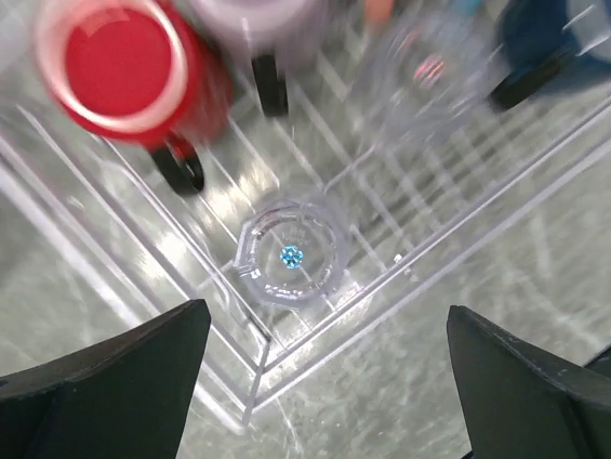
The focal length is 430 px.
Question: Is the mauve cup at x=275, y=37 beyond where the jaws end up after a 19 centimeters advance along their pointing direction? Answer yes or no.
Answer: no

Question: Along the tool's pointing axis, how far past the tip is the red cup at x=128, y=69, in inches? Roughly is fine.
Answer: 5

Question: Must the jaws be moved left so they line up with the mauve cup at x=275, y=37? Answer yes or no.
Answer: yes

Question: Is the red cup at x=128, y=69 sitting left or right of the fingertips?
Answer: left

